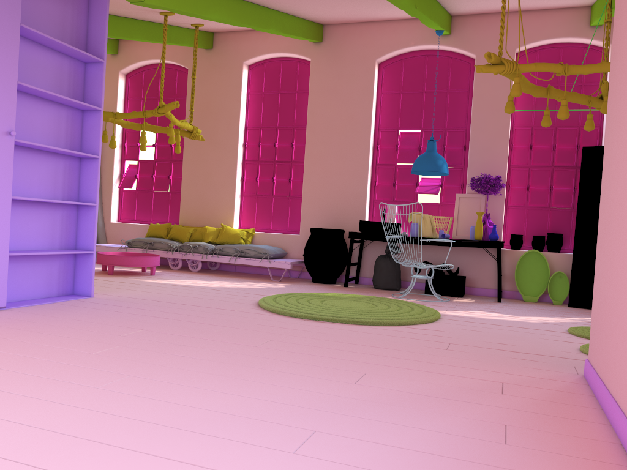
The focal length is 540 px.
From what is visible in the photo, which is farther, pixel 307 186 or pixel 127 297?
pixel 307 186

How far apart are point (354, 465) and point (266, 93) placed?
26.9ft

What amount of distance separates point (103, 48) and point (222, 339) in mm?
3322

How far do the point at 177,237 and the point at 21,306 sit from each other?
15.0 feet

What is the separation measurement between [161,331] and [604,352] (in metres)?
2.89

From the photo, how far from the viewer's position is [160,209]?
10104mm

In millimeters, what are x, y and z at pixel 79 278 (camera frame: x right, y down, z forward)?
(-2342, 376, 5444)

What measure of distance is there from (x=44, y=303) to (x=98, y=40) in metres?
2.61

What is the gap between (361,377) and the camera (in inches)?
122

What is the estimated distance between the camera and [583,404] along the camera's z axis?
2.84m

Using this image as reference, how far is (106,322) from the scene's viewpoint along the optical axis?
421 cm

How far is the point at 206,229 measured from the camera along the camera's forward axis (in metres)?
8.99

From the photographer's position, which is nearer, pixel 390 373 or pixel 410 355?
pixel 390 373

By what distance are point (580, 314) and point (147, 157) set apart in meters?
11.9

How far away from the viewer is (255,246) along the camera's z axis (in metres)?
8.43

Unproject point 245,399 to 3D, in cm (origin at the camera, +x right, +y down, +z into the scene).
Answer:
(-32, 75, 257)

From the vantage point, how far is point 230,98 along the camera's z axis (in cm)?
936

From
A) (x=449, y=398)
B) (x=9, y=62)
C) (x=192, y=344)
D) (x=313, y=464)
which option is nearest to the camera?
(x=313, y=464)

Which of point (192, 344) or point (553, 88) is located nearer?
point (192, 344)

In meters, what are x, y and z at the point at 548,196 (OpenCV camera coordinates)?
(3.40, -0.64, 7.84)

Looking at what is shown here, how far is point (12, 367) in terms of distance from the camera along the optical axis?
2.85 m

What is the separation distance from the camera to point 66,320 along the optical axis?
13.6 feet

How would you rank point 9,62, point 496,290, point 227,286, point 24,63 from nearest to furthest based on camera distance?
1. point 9,62
2. point 24,63
3. point 227,286
4. point 496,290
